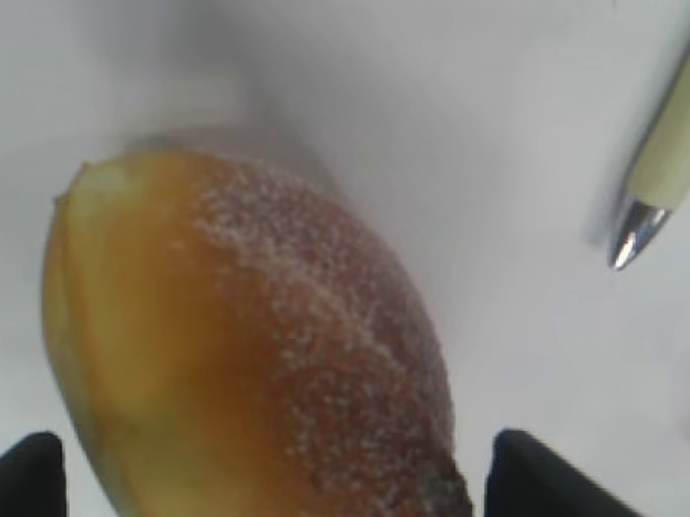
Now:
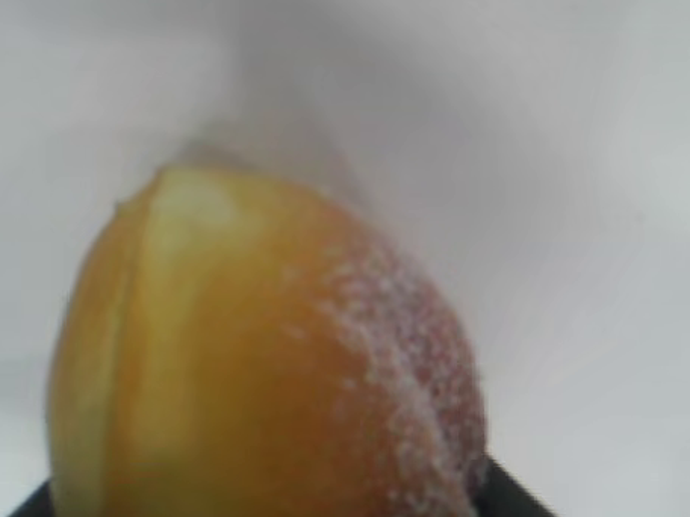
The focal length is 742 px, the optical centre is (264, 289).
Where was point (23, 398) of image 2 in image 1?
[23, 356]
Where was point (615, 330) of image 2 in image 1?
[497, 289]
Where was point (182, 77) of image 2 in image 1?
[149, 87]
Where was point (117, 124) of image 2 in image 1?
[100, 124]
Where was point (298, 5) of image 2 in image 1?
[233, 33]
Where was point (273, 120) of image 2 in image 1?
[218, 119]
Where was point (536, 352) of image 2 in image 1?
[437, 309]
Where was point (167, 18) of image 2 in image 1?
[137, 43]
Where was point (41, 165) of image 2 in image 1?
[42, 157]
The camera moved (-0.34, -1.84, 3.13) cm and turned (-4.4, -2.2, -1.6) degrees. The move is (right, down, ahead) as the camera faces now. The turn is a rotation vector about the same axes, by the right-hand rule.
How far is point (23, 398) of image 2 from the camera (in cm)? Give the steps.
Same point in image 1: (23, 356)
Lens distortion: small
With the camera's turn undone = (23, 356) rotated by (4.4, 2.2, 1.6) degrees = (54, 292)
Disparity in y = 292 − 398 = -106 px
Pixels from centre = 292 − 289 = 3 px
Depth = (focal length × move down − pixels from centre × move ahead) / disparity = (742 × (-1.84) − 3 × 3.13) / (-106) = (-1365.28 − 9.39) / (-106) = -1374.67 / (-106) = 13.0 cm
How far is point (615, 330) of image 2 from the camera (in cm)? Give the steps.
Same point in image 1: (497, 289)
Lens distortion: small
With the camera's turn undone = (497, 289) rotated by (4.4, 2.2, 1.6) degrees = (530, 239)
Disparity in y = 239 − 330 = -91 px
Pixels from centre = 239 − 289 = -50 px
Depth = (focal length × move down − pixels from centre × move ahead) / disparity = (742 × (-1.84) − (-50) × 3.13) / (-91) = (-1365.28 − (-156.5)) / (-91) = -1208.78 / (-91) = 13.3 cm
